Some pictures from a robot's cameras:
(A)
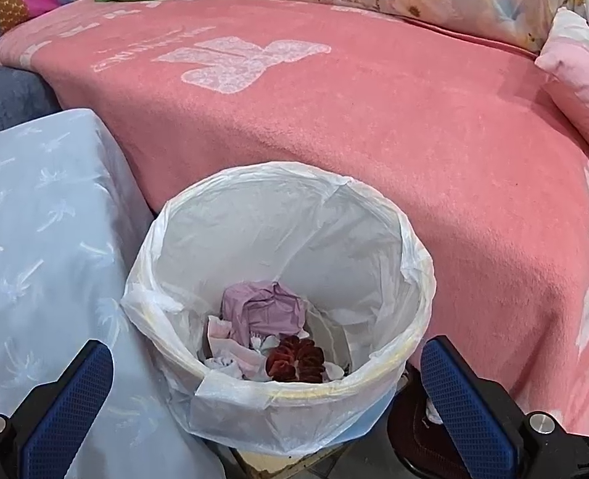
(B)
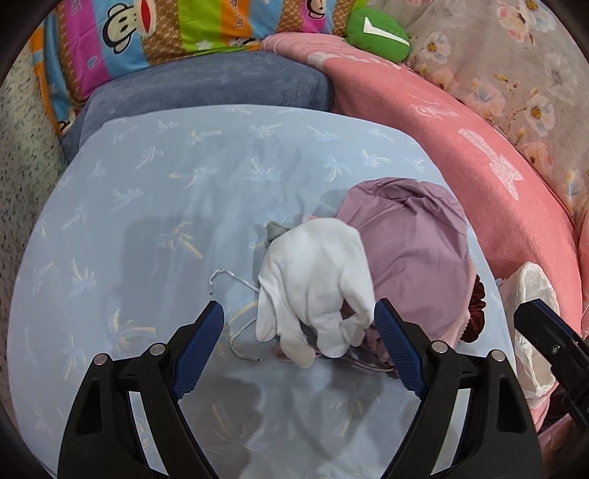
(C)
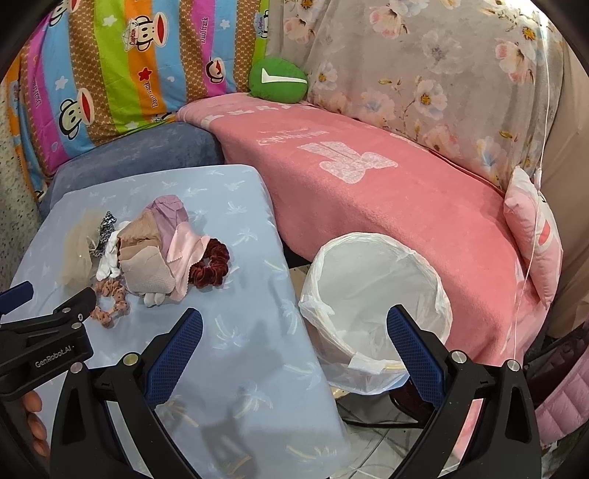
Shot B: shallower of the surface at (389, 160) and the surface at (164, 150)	surface at (164, 150)
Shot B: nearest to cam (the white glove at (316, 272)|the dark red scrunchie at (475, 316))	white glove
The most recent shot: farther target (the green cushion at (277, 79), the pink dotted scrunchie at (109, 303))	green cushion
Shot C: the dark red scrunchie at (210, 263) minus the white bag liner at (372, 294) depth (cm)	-15.9
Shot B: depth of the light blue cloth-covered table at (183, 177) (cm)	22.7
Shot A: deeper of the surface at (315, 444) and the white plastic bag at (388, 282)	white plastic bag at (388, 282)
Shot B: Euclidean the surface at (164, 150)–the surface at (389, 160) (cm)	32.8
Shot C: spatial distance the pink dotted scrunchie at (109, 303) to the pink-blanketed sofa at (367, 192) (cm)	52.6
